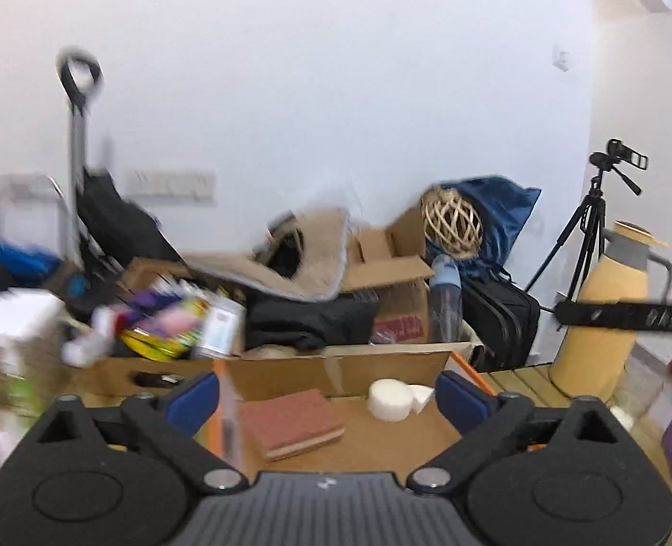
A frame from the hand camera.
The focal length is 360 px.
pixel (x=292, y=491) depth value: 0.055 m.
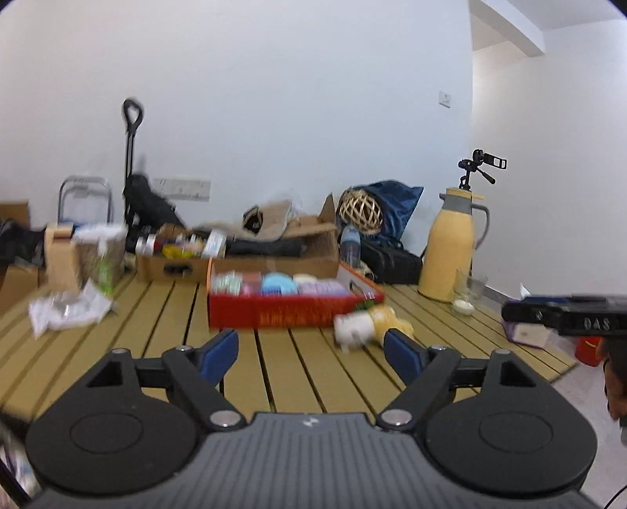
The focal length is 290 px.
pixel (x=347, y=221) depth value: 1.228 m.
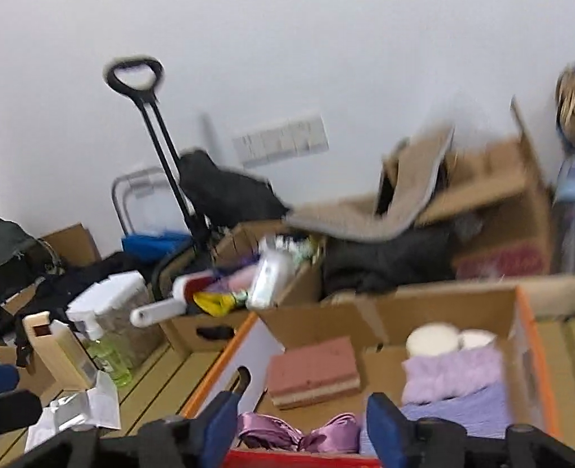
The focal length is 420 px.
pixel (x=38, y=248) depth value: 1.425 m.
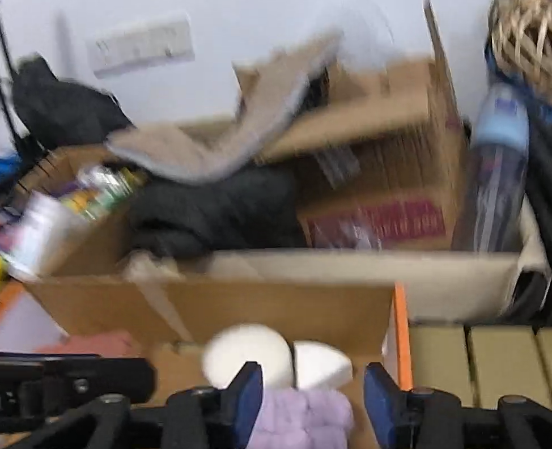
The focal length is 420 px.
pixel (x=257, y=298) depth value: 0.286 m.
